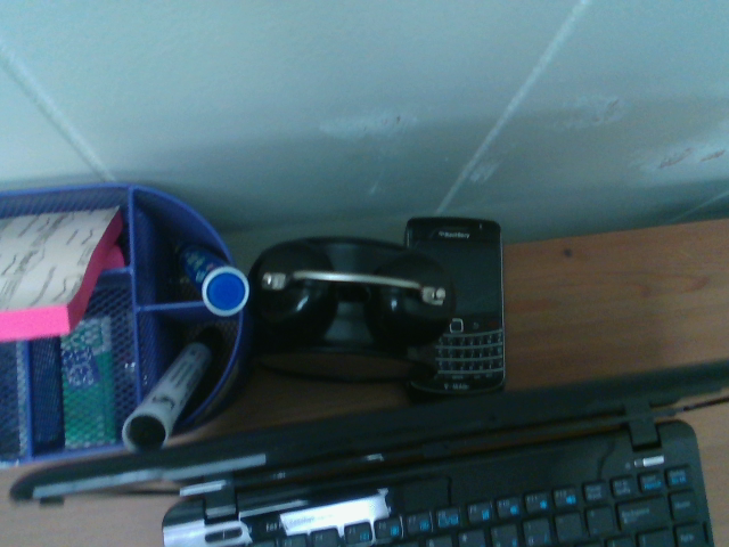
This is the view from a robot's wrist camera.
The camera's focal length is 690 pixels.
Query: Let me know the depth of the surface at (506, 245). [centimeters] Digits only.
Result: 42.4
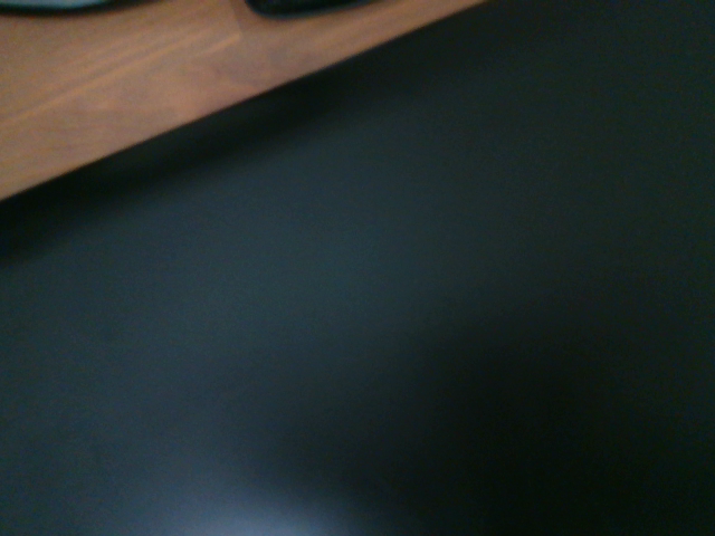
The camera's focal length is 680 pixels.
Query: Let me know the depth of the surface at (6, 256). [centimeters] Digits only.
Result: 21.0
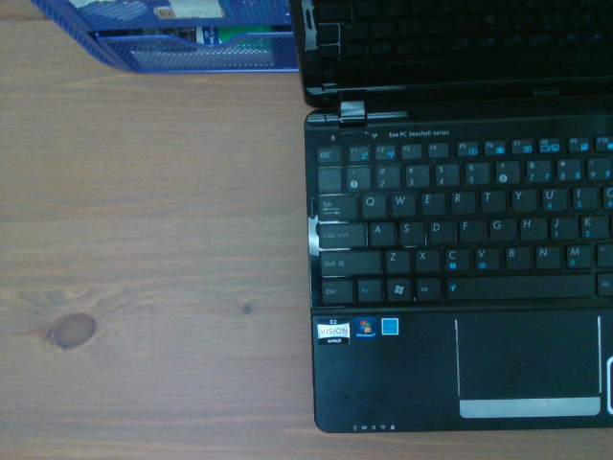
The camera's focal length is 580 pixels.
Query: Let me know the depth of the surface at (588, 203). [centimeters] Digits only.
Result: 33.9
